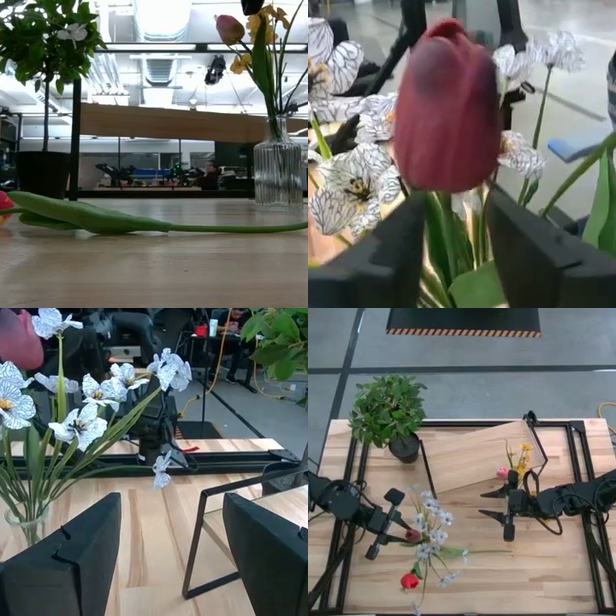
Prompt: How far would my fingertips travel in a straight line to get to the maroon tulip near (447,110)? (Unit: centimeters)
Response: 3.5 cm

